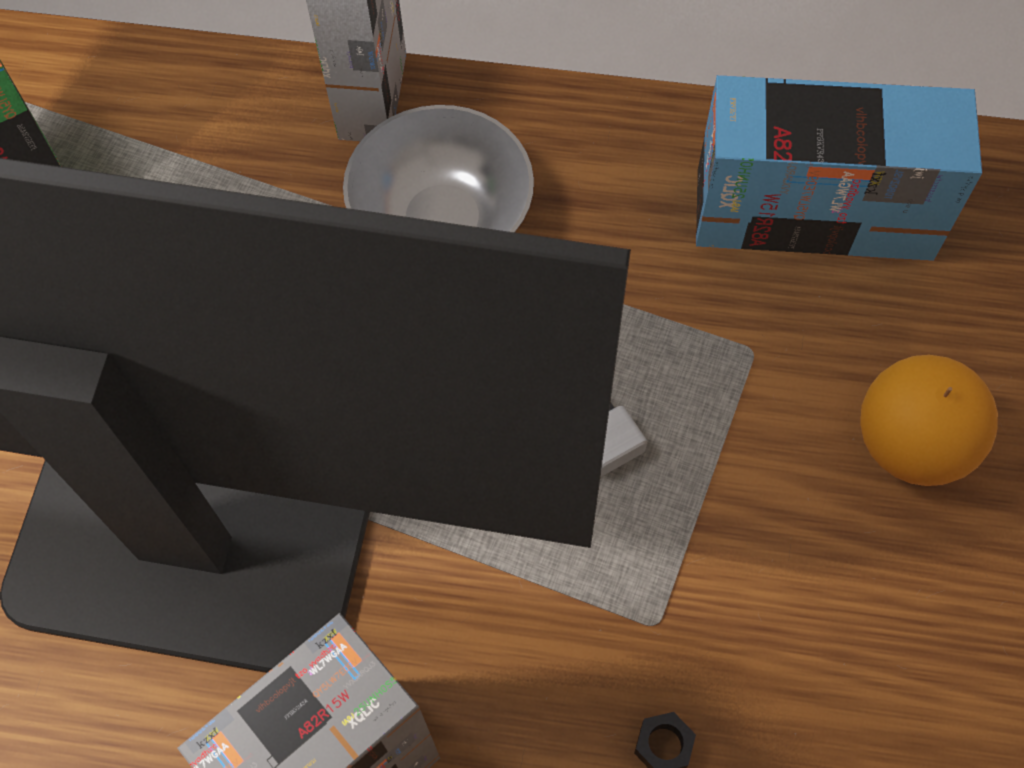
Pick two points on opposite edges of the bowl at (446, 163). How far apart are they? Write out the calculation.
Actual size ≈ 12.7 cm
Edge pixels: (354, 150), (532, 176)
Size in the image = √((532 − 354)² + (176 − 150)²) = 180 px
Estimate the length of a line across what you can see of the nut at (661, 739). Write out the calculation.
Actual size ≈ 3.2 cm
Edge pixels: (639, 734), (692, 747)
Size in the image = √((692 − 639)² + (747 − 734)²) = 55 px
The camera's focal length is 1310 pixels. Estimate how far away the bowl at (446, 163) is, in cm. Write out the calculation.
Depth = focal length × actual size ÷ size in the image = 1310 × 12.7 ÷ 180 = 92.4 cm
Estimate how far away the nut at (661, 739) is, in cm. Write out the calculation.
Depth = focal length × actual size ÷ size in the image = 1310 × 3.2 ÷ 55 = 76.2 cm
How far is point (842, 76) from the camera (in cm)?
180.6
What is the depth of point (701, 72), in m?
1.812
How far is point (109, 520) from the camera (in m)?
0.760
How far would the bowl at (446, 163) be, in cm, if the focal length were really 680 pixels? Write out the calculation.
Depth = focal length × actual size ÷ size in the image = 680 × 12.7 ÷ 180 = 48.0 cm
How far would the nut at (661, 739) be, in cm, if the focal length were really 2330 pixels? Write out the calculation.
Depth = focal length × actual size ÷ size in the image = 2330 × 3.2 ÷ 55 = 135.6 cm
